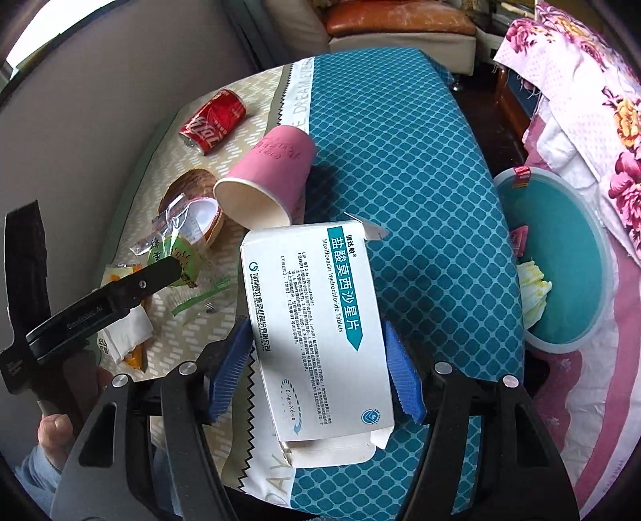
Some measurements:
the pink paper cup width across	9.8 cm.
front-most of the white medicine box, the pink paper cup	The white medicine box.
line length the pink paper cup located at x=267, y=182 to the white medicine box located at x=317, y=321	10.4 cm.
